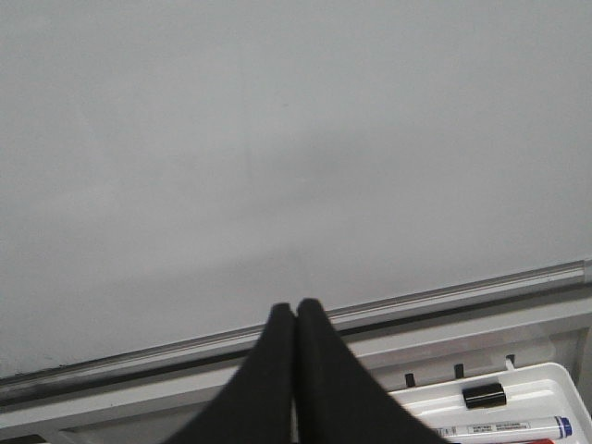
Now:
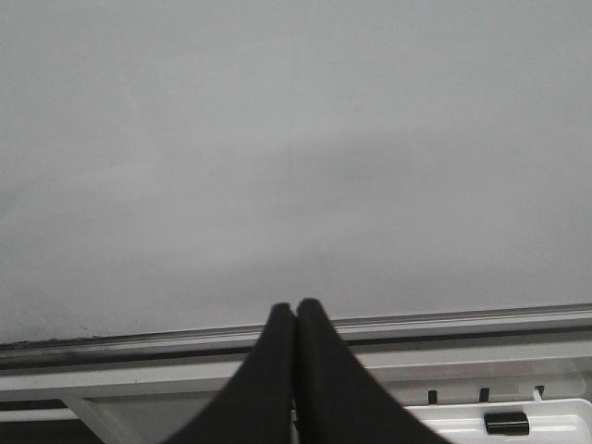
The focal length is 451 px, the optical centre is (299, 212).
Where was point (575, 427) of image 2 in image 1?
[551, 391]
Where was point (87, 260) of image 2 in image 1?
[40, 288]
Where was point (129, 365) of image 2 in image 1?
[103, 390]
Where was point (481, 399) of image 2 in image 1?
[457, 375]
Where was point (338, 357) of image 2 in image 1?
on the gripper
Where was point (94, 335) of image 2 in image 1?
[61, 363]
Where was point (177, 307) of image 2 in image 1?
[140, 324]
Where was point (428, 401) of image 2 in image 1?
[406, 385]
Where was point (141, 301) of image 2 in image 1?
[103, 322]
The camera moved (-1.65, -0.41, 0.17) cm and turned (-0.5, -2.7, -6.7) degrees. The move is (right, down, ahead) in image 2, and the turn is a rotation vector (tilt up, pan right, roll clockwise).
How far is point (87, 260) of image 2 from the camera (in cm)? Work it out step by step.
In image 1: (40, 288)
Lens distortion: small
Corrected for the turn = (40, 288) rotated by (0.5, 2.7, 6.7) degrees = (61, 253)
Parallax in x = 61 - 87 = -26 px
Pixels from centre = 61 - 299 = -238 px
Depth = (focal length · move right - pixels from centre · move ahead) / parallax = (451 · (-1.65) - (-238) · 0.17) / (-26) = (-744.15 - (-40.46)) / (-26) = -703.69 / (-26) = 27.1 cm
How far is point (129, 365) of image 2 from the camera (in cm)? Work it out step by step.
In image 1: (103, 390)
Lens distortion: small
Corrected for the turn = (103, 390) rotated by (0.5, 2.7, 6.7) degrees = (110, 360)
Parallax in x = 110 - 129 = -19 px
Pixels from centre = 110 - 299 = -189 px
Depth = (focal length · move right - pixels from centre · move ahead) / parallax = (451 · (-1.65) - (-189) · 0.17) / (-19) = (-744.15 - (-32.13)) / (-19) = -712.02 / (-19) = 37.5 cm
